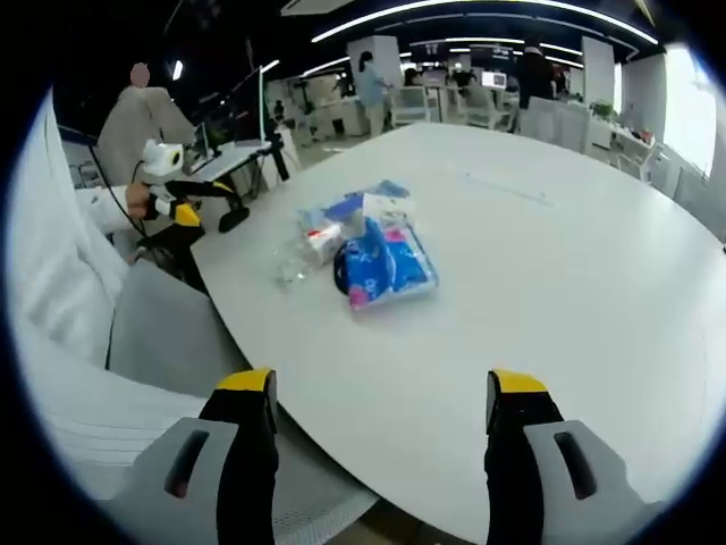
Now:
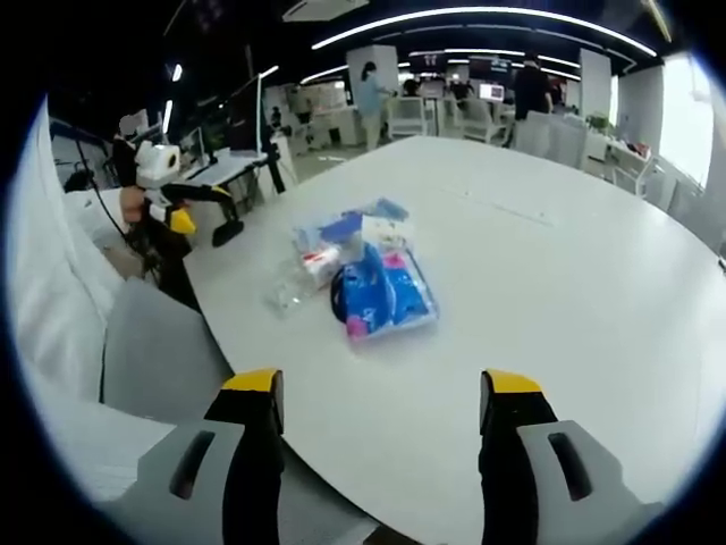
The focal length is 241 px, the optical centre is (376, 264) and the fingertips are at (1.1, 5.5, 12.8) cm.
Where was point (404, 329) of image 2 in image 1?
[404, 296]
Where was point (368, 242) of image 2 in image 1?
[369, 217]
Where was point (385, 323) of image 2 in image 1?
[385, 289]
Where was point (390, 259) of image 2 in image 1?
[391, 233]
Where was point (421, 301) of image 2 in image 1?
[421, 271]
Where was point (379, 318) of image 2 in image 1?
[380, 287]
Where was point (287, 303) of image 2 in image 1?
[292, 279]
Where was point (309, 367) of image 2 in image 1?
[311, 337]
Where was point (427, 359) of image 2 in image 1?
[427, 326]
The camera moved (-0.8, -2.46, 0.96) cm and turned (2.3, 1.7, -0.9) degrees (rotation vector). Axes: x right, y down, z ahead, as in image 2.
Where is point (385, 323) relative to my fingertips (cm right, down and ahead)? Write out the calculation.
Match in image 1: (385, 289)
Lens distortion: small
With the camera's turn undone = (385, 289) rotated by (-2.3, -1.7, 0.9) degrees = (377, 299)
Disparity in y = 299 − 323 = -24 px
Pixels from centre = 299 − 264 = 35 px
Depth = (focal length × move down − pixels from centre × move ahead) / disparity = (241 × (-2.46) − 35 × 0.96) / (-24) = (-592.86 − 33.6) / (-24) = -626.46 / (-24) = 26.1 cm
Right of the camera = (x − centre x) × depth / focal length = (385 − 376) × 26.1 / 241 = 1.0 cm
Down from the camera = (y − centre y) × depth / focal length = (323 − 264) × 26.1 / 241 = 6.4 cm
From the fingertips = (right, down, depth) − fingertips = (1.0, 6.4, 26.1) − (1.1, 5.5, 12.8) = (-0.1, 0.9, 13.3) cm
Between the fingers? no
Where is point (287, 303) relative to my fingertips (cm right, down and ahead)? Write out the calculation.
Match in image 1: (292, 279)
Lens distortion: too large to triangulate
Depth ≈ 34.4 cm
Right of the camera ≈ -13.5 cm
Down from the camera ≈ 6.0 cm
From the fingertips = (right, down, depth) − fingertips = (-13.5, 6.0, 34.4) − (1.1, 5.5, 12.8) = (-14.6, 0.5, 21.6) cm
Between the fingers? no
